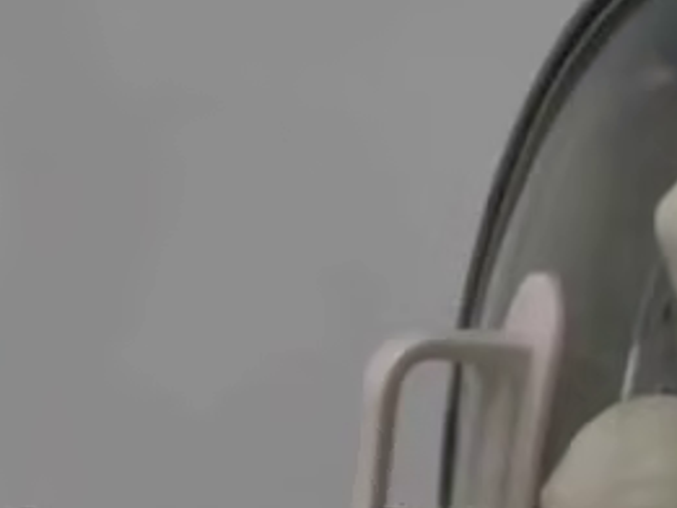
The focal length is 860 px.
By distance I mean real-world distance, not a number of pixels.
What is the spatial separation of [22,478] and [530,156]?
0.374 meters

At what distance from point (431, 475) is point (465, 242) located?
0.150 meters

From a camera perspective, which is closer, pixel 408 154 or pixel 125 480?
pixel 125 480

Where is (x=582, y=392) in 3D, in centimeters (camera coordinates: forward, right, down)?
(37.6, 9.8, 5.8)

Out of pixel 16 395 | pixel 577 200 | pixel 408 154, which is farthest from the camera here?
pixel 408 154

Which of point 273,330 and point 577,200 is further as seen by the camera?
point 273,330

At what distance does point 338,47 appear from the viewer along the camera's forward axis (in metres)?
0.580

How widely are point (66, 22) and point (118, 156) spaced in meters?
0.098

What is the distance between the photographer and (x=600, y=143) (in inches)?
12.80

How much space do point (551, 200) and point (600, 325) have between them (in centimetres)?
6.0

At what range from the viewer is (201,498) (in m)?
0.534

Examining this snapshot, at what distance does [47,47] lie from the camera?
55.2 centimetres

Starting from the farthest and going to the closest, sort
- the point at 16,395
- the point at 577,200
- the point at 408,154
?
the point at 408,154 → the point at 16,395 → the point at 577,200

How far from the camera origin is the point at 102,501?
1.719ft

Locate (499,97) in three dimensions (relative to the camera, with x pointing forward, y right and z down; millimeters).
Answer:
(587, 98, -99)

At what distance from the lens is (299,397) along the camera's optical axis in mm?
552

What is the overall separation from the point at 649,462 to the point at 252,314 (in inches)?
11.74

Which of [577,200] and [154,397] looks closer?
[577,200]

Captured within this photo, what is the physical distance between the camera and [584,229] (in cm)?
34.7

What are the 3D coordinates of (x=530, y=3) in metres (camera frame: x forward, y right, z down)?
(0.600, 0.119, -0.160)

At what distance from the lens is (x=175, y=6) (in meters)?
0.567

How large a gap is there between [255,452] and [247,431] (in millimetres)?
14

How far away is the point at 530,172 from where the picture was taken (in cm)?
33.7
